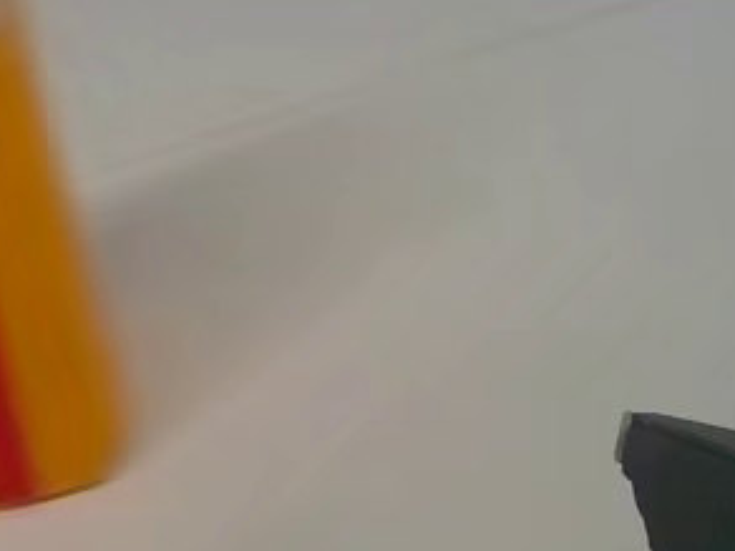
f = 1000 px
* **farther from viewpoint the point at (49, 335) vs the point at (711, 529):** point at (49, 335)
* **viewer distance to the point at (638, 436) (cm):** 10
* **measured depth of the point at (293, 124) (cm):** 27
* **viewer distance to the point at (11, 386) (cm):** 15
* **estimated 3D distance, the point at (293, 124) to the point at (711, 529) (cm):** 20
* **Distance (the point at (11, 386), the point at (49, 335)) (cm):** 1
